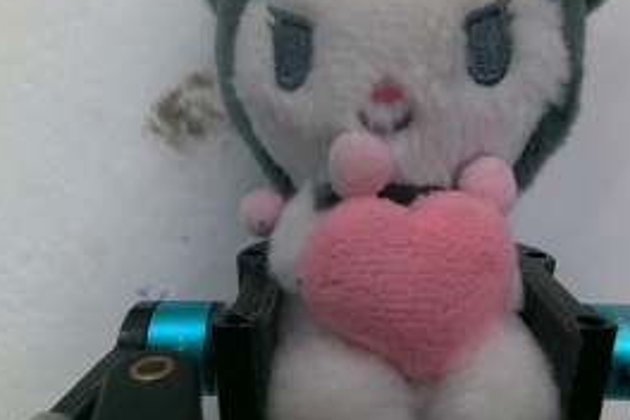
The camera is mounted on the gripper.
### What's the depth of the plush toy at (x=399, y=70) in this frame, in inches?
3.1

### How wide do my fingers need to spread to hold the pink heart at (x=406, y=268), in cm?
3.0

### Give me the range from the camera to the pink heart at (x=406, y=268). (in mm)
73

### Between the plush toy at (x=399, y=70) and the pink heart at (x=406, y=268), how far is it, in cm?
3.1

